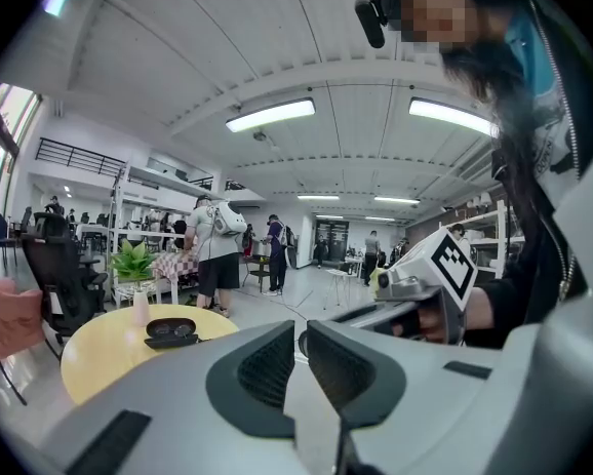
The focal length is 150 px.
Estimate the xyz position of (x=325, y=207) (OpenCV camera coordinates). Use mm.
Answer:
(953, -978, 4984)

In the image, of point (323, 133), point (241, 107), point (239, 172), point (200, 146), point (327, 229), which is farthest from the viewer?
point (327, 229)

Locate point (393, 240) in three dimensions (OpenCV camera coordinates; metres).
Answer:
(3.336, 0.076, 4.837)

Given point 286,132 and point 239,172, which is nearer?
point 286,132

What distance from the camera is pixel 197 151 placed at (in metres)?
2.65

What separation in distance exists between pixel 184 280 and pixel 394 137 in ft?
13.43

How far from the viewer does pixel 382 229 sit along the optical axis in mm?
4876

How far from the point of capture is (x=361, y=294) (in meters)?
3.29

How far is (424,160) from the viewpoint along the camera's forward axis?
7.595ft

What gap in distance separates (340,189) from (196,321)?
4684 mm

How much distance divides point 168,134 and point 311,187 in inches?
146.66

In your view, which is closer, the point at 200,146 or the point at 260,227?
the point at 200,146

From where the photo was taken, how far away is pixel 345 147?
2541mm

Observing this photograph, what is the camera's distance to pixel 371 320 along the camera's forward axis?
11.6cm

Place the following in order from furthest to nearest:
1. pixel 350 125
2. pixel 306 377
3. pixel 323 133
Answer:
pixel 323 133
pixel 350 125
pixel 306 377

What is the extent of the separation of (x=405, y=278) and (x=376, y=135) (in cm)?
278.1

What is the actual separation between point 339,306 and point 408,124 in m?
3.14

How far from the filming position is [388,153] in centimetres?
244.4

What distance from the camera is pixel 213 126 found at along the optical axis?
212.1cm

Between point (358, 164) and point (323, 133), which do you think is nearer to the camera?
point (323, 133)

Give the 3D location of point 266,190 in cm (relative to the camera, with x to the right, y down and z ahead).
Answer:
(-99.0, -156.0, 496.0)

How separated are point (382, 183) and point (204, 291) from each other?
4.33 m

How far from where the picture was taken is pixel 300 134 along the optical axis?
2.36m
